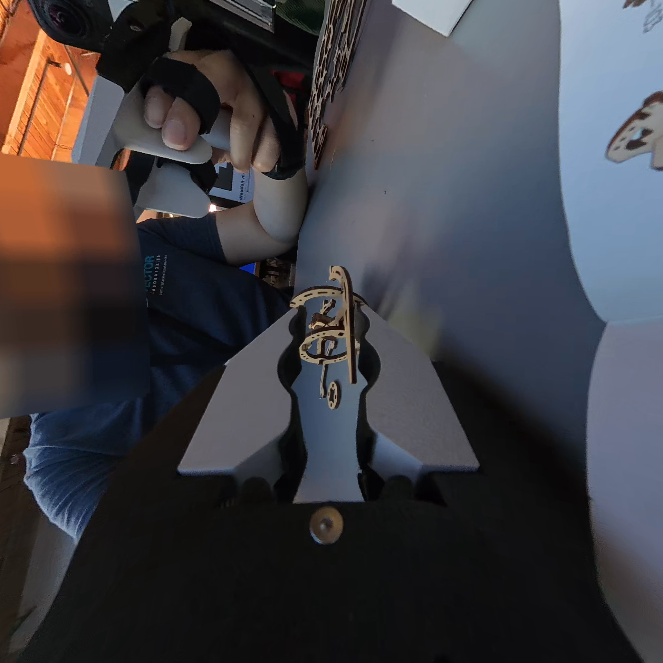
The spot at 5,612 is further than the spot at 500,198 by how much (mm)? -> About 3192mm
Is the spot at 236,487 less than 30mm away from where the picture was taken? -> No
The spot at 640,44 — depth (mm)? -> About 62mm
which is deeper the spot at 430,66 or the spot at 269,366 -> The spot at 430,66
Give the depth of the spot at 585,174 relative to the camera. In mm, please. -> About 66mm
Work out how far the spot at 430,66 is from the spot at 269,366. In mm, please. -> About 184mm
